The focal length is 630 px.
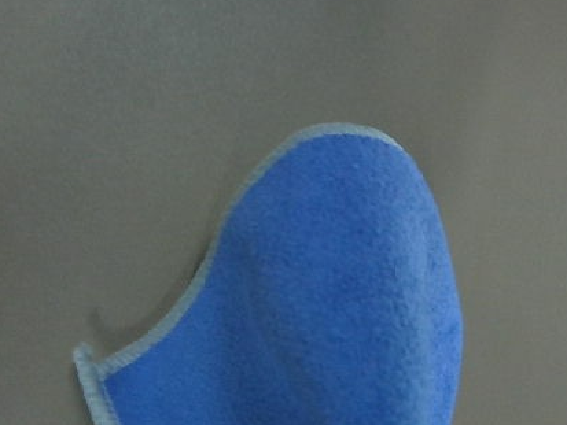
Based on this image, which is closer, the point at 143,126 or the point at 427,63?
the point at 143,126

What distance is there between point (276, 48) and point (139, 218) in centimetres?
8.3

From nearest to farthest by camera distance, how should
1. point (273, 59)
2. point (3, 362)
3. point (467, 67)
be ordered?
point (3, 362), point (273, 59), point (467, 67)

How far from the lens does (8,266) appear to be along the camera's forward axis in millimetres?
221

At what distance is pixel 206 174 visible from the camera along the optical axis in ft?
0.782

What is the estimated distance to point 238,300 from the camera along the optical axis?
0.764ft

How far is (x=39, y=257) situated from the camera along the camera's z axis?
0.223 meters

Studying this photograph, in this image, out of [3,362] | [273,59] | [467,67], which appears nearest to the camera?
[3,362]

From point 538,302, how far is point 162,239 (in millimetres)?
167

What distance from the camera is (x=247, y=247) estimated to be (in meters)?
0.236

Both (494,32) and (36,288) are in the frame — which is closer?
(36,288)

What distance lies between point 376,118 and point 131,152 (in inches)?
3.85

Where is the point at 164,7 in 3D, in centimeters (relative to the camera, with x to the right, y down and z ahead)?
(-4.4, -7.5, 23.3)

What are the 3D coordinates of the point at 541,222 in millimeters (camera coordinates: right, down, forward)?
(116, 5, 279)

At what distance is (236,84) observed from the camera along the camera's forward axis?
24.1 centimetres

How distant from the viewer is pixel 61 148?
0.225 meters

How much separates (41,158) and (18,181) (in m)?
0.011

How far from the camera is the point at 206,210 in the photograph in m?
0.239

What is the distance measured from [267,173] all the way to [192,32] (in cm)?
5.9

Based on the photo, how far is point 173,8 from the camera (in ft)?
0.768

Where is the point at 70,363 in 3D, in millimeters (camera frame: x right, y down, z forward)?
(-73, 52, 227)

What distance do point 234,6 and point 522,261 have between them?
16.4cm

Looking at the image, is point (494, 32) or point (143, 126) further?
point (494, 32)
